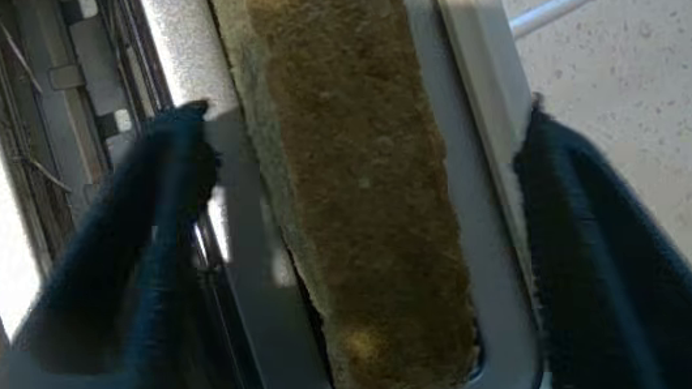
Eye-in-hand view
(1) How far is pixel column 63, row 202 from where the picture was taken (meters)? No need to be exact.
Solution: approximately 0.15 m
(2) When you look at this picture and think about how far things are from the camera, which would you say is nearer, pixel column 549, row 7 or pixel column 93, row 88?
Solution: pixel column 93, row 88
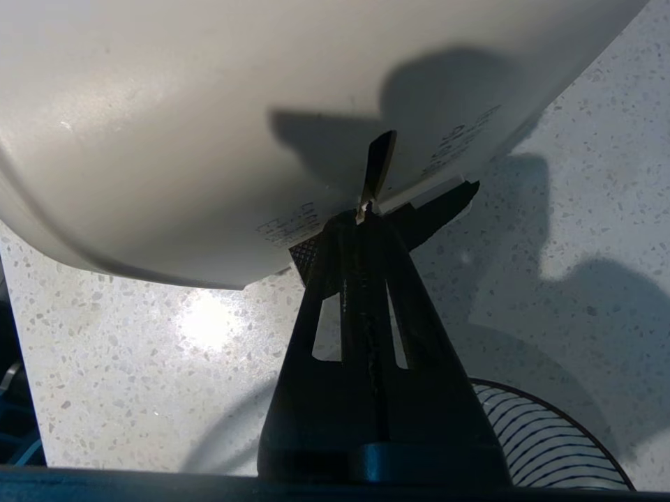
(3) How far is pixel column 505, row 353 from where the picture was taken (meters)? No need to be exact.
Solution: approximately 0.22 m
